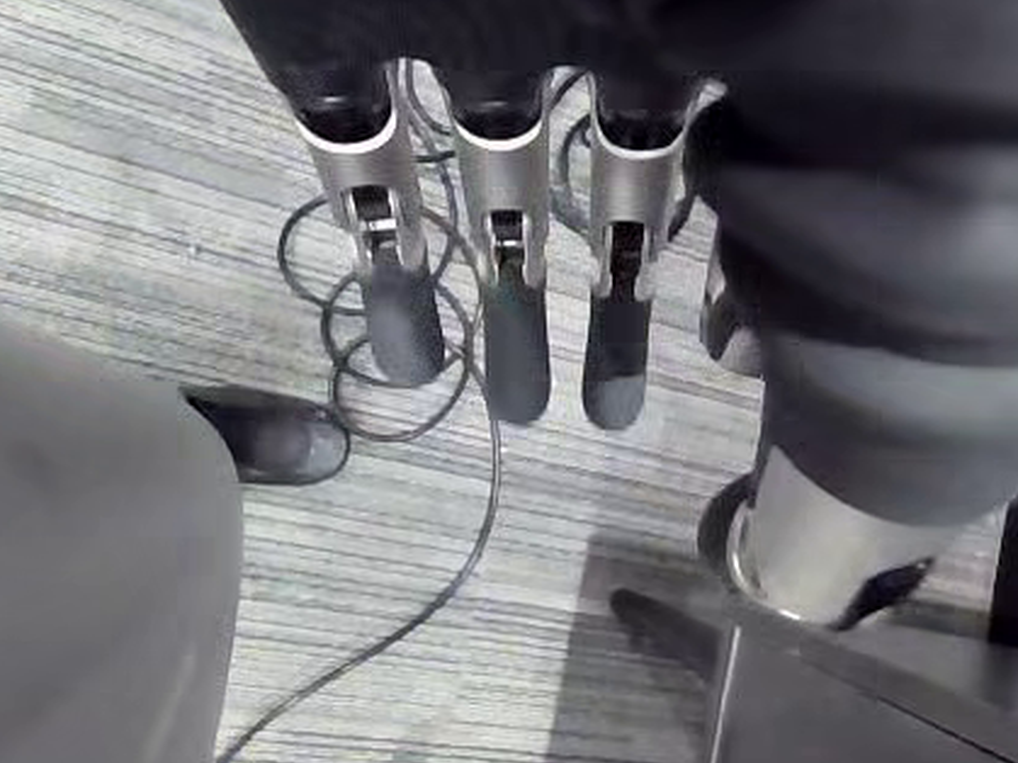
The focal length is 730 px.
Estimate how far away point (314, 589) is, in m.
0.547
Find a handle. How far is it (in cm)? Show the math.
Position in the image: (513, 304)
Opposite edges: (487, 345), (547, 342)
Span in the image = sqrt((547 - 487)^2 + (345 - 342)^2) = 60 px
Real span: about 1.3 cm
Distance = focal length * real span / span in the image = 730 * 1.3 / 60 = 15.8 cm
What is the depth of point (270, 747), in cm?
53.2
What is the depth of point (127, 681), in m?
0.137
